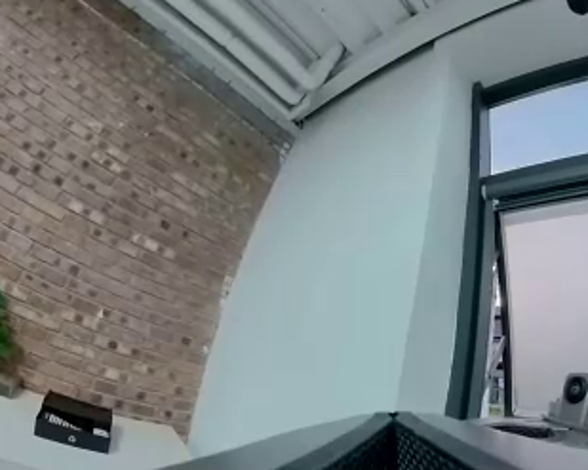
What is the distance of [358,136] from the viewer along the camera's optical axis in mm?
1299

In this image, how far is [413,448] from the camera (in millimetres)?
71

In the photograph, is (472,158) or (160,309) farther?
(160,309)

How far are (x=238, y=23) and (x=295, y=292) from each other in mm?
1333

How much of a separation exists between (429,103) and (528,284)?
0.782m

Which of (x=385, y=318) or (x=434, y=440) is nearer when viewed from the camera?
(x=434, y=440)

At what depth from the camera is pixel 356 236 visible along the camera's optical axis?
0.907 m

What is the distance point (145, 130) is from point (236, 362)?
119.7cm

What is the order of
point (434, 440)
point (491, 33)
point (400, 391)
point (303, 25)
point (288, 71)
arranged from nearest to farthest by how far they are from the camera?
point (434, 440)
point (400, 391)
point (491, 33)
point (288, 71)
point (303, 25)

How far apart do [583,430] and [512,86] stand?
1516 mm

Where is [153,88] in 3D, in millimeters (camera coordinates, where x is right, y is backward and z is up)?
(-777, -1512, 774)

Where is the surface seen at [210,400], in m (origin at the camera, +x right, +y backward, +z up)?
(-0.414, -1.212, -0.720)

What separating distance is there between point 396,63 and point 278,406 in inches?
69.37

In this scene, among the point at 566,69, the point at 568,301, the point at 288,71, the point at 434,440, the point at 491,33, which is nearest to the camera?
the point at 434,440

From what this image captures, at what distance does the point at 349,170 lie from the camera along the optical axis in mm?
1184

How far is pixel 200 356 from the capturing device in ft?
4.581

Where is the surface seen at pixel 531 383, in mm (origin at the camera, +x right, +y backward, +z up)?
(665, -567, -430)

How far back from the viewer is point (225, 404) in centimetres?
109.1

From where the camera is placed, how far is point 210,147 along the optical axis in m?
1.653

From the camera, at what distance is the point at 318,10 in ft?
5.017

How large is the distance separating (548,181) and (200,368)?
167.9 cm

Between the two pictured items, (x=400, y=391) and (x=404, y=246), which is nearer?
(x=400, y=391)

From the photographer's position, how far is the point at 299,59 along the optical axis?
1765 millimetres
